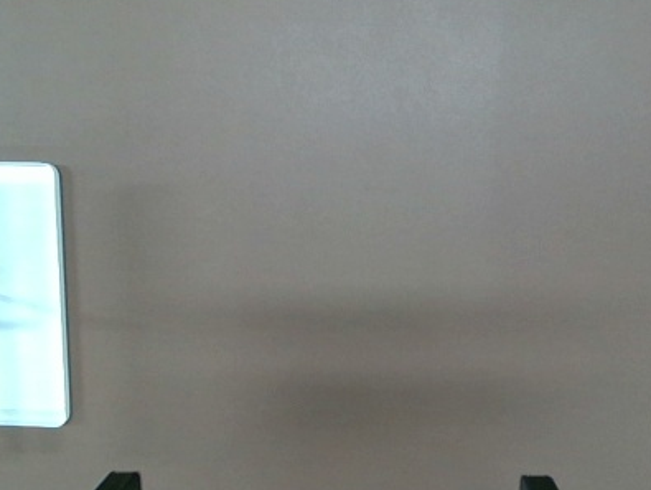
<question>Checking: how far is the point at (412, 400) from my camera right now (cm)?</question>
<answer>56.6 cm</answer>
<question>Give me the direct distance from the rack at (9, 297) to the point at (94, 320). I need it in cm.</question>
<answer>8.0 cm</answer>
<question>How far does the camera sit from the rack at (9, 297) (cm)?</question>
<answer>59.5 cm</answer>
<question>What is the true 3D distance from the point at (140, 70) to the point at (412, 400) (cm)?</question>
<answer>37.1 cm</answer>
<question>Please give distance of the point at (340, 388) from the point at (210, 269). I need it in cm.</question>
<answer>15.6 cm</answer>
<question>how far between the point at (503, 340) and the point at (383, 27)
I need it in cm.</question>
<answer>28.5 cm</answer>
